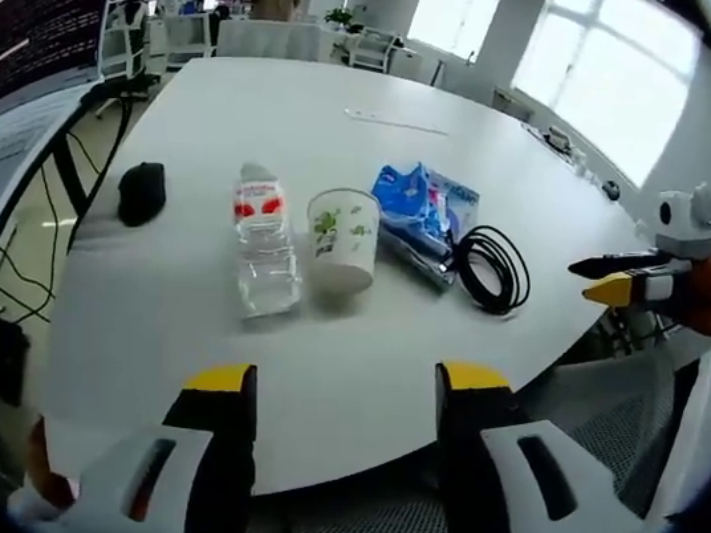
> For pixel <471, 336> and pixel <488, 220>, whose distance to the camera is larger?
pixel <488, 220>
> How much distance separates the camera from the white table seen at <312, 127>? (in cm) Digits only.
46.3
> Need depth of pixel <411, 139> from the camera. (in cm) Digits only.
54.4
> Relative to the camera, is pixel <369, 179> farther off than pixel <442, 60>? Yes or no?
No.
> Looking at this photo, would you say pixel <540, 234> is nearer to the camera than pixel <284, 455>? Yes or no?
No.
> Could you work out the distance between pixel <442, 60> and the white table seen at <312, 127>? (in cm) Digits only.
355.6
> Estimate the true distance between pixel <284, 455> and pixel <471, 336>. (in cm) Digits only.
20.8
